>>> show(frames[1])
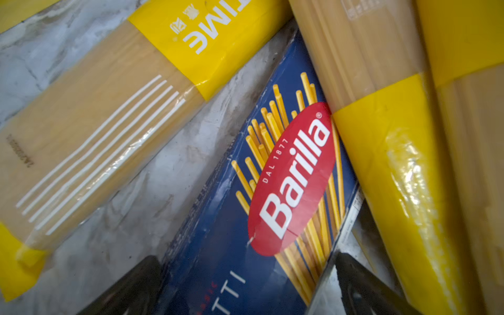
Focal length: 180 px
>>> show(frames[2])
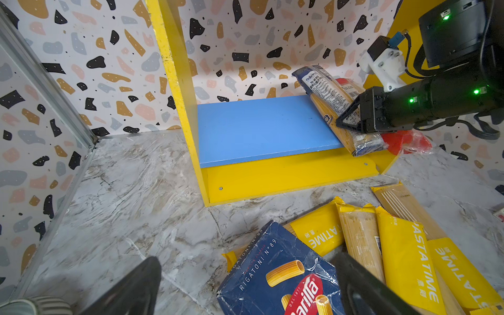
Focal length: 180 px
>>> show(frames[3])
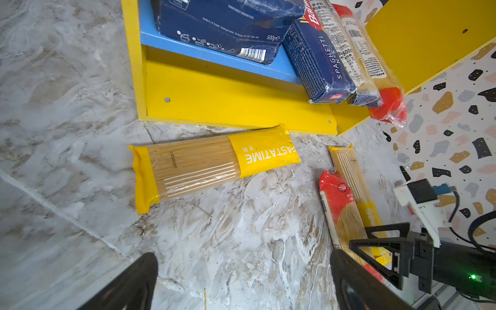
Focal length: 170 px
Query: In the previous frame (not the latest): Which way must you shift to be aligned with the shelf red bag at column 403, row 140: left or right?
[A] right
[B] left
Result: A
